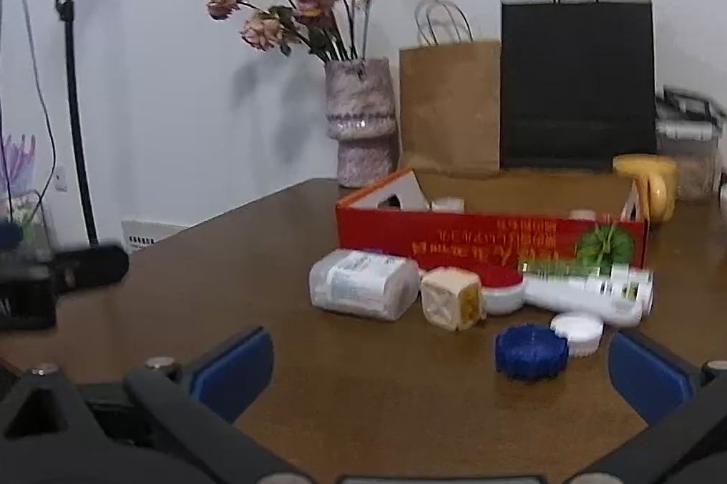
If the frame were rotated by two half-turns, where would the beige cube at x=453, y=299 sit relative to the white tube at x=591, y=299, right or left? Left.
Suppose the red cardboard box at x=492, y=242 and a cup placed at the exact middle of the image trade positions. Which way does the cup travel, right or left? Right.
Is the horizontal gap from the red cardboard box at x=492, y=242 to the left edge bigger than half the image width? Yes.
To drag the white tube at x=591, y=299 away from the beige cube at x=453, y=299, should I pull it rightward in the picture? Yes.
